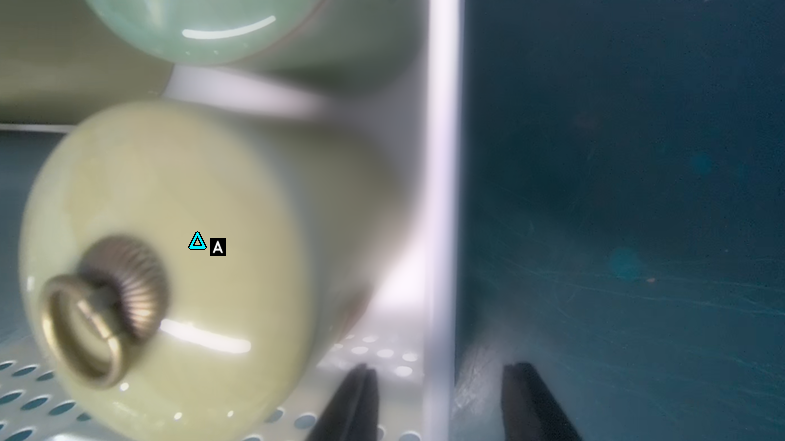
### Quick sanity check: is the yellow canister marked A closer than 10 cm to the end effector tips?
Yes

